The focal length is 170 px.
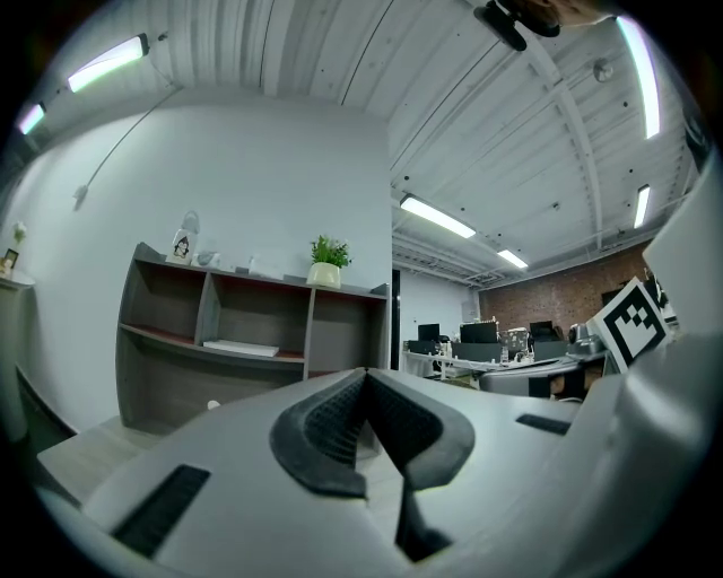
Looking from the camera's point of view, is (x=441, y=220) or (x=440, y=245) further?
(x=440, y=245)

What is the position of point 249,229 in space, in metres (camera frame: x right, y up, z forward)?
(-0.409, 0.216, 0.545)

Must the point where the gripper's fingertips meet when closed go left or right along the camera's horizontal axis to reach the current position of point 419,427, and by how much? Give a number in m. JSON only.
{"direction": "right", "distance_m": 0.018}

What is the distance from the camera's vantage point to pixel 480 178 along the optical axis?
1548mm

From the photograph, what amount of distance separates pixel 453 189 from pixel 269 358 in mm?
2418

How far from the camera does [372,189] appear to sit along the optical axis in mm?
823

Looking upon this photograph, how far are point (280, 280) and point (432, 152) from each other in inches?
74.57

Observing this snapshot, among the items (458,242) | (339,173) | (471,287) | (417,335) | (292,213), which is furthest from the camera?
(471,287)

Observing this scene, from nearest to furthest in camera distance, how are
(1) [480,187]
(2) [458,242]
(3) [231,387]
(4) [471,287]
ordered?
(3) [231,387], (1) [480,187], (2) [458,242], (4) [471,287]

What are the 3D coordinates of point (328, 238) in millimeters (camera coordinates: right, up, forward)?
(-98, 151, 501)

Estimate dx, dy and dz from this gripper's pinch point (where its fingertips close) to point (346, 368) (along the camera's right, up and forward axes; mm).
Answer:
(-59, -235, 466)

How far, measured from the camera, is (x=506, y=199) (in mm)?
1727

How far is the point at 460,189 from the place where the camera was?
1757 millimetres

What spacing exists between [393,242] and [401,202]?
1.23 meters

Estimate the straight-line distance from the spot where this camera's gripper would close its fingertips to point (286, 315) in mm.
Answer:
500

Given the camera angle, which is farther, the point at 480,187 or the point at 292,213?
the point at 480,187

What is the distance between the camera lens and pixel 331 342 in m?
0.58

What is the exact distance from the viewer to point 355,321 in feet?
2.06

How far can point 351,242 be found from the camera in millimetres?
701

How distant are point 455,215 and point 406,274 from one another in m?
1.86

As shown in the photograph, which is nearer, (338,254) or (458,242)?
(338,254)

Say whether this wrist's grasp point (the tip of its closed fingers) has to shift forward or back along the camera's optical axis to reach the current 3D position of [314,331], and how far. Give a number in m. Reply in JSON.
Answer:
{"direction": "forward", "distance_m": 0.454}

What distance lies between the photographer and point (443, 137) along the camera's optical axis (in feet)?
3.92

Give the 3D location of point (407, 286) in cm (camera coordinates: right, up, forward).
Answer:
(106.9, 4.8, 381.7)

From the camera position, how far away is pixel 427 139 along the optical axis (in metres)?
1.25

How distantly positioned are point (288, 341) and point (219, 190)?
66.7 cm

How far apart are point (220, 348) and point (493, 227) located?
3.44 m
